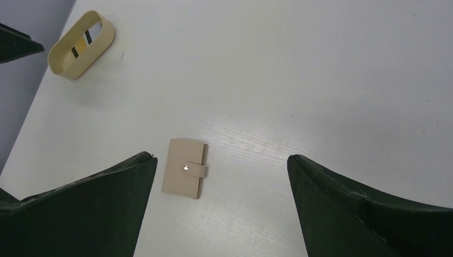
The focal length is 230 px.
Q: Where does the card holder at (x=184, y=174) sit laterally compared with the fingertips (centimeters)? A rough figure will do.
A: left 7cm
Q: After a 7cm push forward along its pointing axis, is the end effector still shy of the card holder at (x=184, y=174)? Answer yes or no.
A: yes
